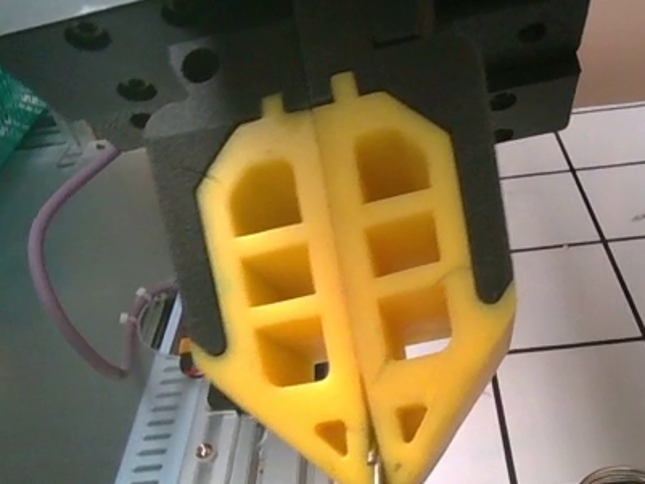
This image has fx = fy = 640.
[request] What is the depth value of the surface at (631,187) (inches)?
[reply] Roughly 19.8in.
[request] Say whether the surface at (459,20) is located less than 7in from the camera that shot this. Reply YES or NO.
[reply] YES.
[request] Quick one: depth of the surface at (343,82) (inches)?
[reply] Roughly 3.7in.
